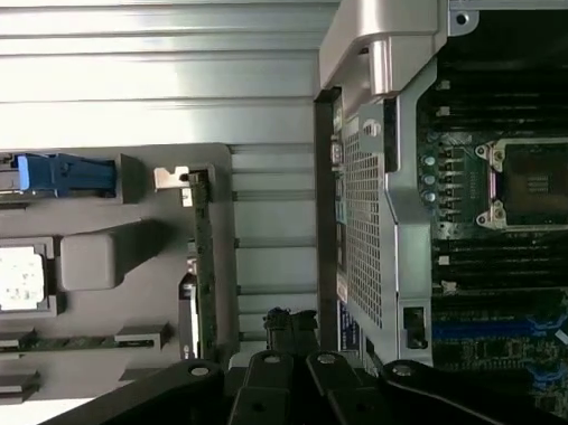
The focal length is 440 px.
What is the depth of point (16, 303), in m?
0.36
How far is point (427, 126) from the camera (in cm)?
35.6
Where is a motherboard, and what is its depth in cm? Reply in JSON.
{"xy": [521, 152], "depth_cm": 35.8}
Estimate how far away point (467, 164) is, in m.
0.36
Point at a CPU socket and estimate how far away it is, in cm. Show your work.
Position in the image: (539, 191)
Edges: (534, 139), (536, 229)
Size in pixels = √((536 - 534)² + (229 - 139)²) = 90 px
Real size ≈ 7.5 cm
Depth = focal length · real size / size in pixels = 440 · 7.5 / 90 = 36.7 cm
